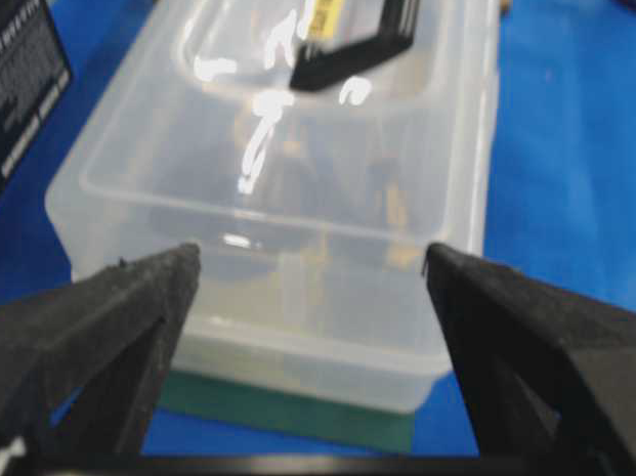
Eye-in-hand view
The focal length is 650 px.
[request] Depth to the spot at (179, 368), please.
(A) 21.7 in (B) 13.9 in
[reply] (B) 13.9 in
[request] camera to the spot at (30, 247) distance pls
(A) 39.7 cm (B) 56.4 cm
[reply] (A) 39.7 cm
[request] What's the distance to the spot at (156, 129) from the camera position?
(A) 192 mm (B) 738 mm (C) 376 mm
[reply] (C) 376 mm
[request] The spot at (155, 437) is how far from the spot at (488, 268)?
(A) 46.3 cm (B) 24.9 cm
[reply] (B) 24.9 cm
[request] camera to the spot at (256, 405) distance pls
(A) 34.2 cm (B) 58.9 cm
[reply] (A) 34.2 cm
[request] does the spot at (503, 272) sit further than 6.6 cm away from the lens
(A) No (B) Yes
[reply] (B) Yes
